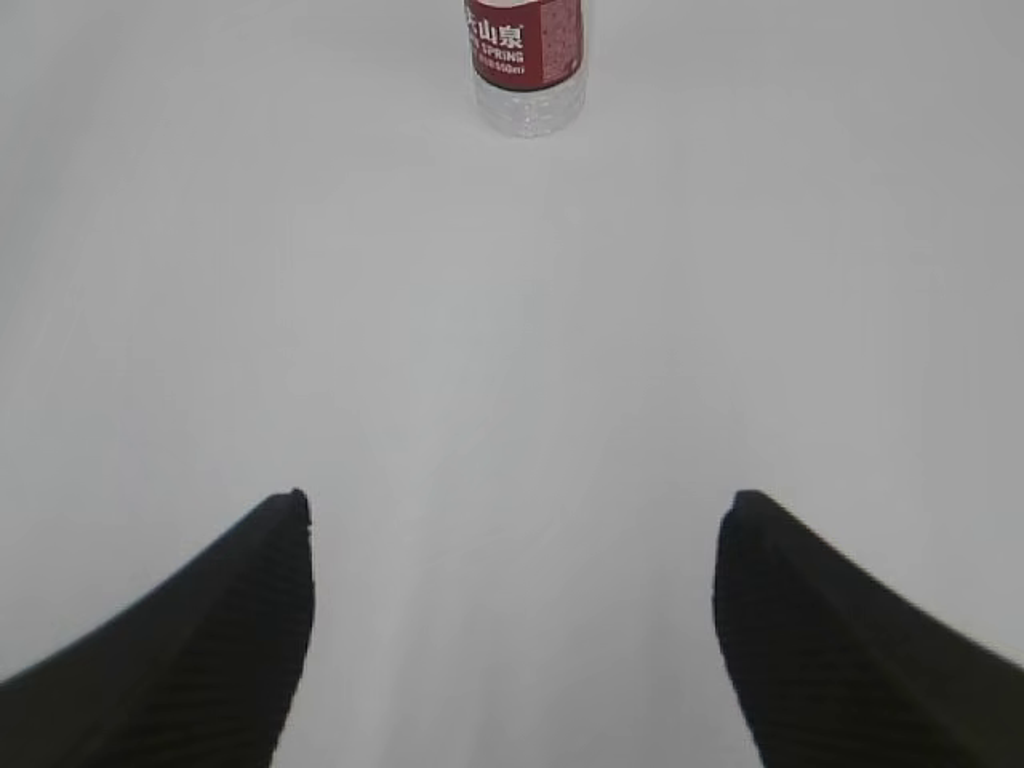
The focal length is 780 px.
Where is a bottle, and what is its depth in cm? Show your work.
Pixel: (528, 44)
Edge pixels: (474, 68), (586, 68)
Size in the image = 586 − 474 = 112 px
True size ≈ 6.1 cm
Distance = focal length × true size ÷ size in the image = 780 × 6.1 ÷ 112 = 42.5 cm
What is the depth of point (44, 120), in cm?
48.5
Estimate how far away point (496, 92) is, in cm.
43.1
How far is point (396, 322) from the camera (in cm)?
39.1
